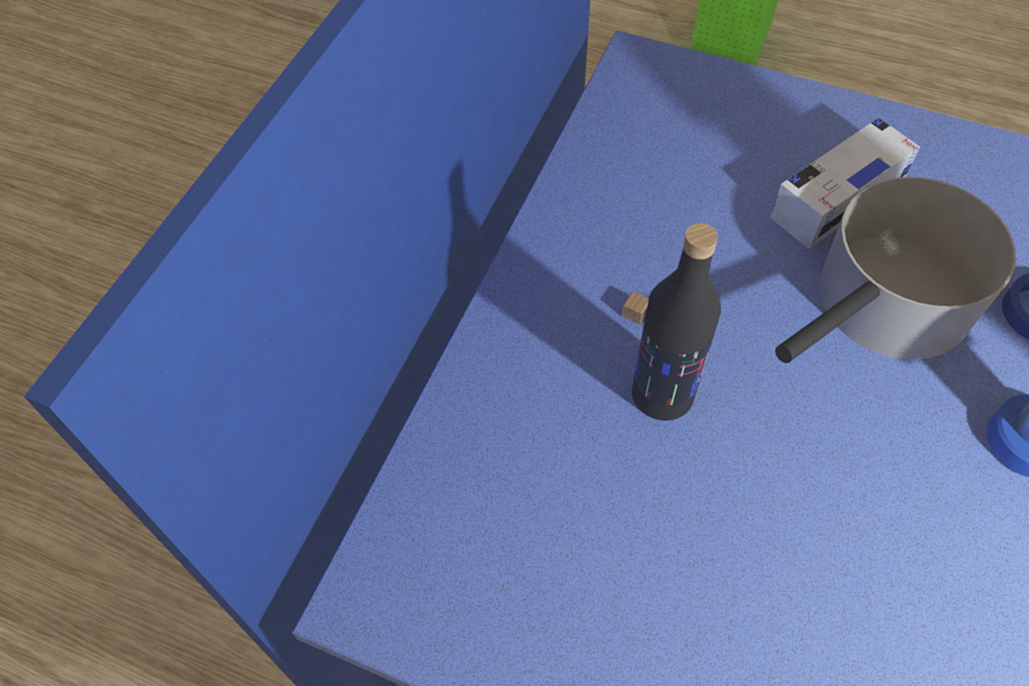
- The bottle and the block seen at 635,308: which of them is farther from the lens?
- Probably the block.
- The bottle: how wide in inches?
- That'd be about 2.9in.
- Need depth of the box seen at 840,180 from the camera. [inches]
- It's roughly 47.8in from the lens.
